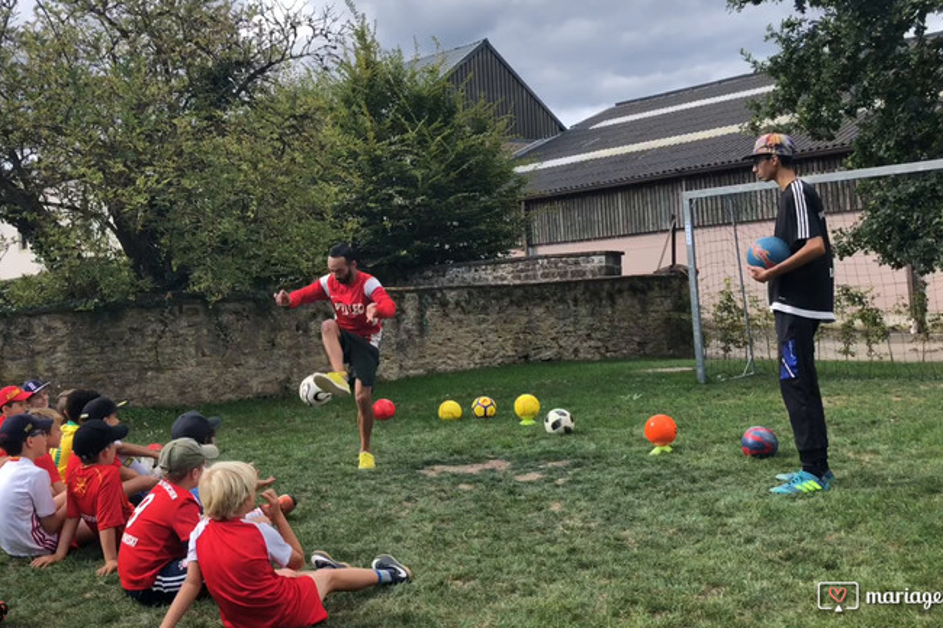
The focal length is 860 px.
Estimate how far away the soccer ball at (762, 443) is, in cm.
680.1
